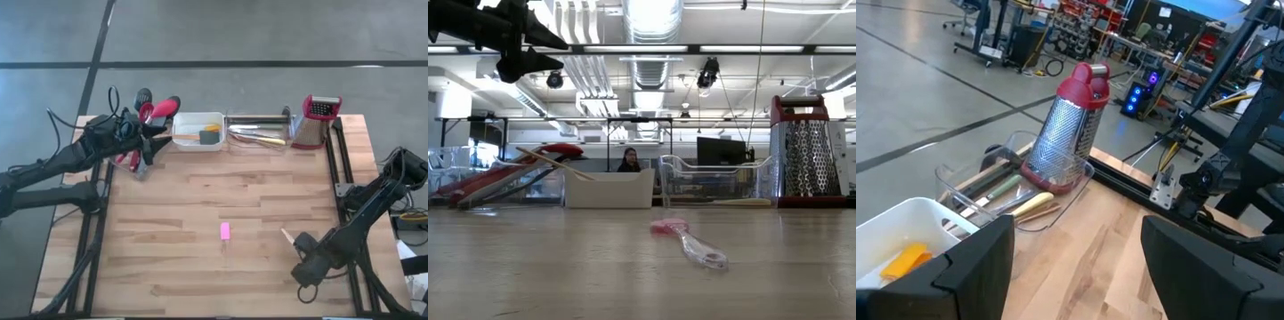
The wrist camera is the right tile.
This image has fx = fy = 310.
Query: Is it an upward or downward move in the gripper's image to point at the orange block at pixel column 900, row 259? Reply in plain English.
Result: In my own camera frame, to point at the orange block at pixel column 900, row 259 I have to go down.
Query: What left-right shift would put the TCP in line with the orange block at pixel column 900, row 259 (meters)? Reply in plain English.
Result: The arm's lateral step to align the jaws with the orange block at pixel column 900, row 259 is 0.201 m left.
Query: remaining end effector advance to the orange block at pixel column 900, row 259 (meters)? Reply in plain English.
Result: The forward offset of the orange block at pixel column 900, row 259 from the gripper's fingertips along the gripper's axis is 0.229 m.
